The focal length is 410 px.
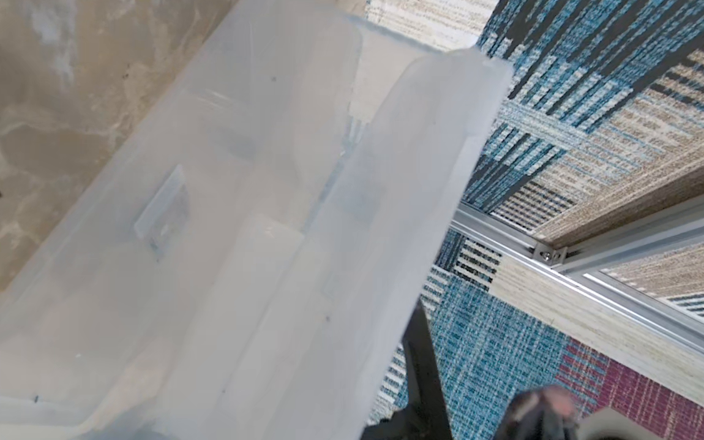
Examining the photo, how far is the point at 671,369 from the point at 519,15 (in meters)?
0.546

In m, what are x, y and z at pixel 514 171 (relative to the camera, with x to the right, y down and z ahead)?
(0.197, -0.055, 0.571)

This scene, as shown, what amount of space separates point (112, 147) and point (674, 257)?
2.098ft

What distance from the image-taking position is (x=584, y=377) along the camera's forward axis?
2.128ft

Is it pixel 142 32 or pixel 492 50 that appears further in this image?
pixel 492 50

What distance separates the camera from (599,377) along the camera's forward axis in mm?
651

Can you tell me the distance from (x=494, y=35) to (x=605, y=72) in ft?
0.314

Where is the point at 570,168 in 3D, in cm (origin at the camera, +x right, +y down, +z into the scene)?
(23.9, -5.2, 52.3)

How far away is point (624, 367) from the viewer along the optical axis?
65.8cm

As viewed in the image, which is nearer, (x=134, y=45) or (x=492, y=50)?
(x=134, y=45)

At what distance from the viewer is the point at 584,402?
63.8 centimetres

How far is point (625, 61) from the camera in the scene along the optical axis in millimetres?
394

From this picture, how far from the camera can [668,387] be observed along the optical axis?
0.655 m

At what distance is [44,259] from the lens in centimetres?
11.2

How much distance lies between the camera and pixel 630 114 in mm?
436

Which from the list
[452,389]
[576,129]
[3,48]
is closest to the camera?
[3,48]

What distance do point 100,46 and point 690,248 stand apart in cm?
63.0

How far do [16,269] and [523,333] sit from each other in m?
0.671

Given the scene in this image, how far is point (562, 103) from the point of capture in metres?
0.455

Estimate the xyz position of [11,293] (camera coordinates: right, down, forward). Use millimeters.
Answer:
(-101, 20, 105)

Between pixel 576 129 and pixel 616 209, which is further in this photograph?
pixel 616 209

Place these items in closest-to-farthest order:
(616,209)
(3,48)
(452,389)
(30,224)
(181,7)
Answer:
1. (3,48)
2. (30,224)
3. (181,7)
4. (616,209)
5. (452,389)

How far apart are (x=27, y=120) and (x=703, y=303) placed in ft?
2.482
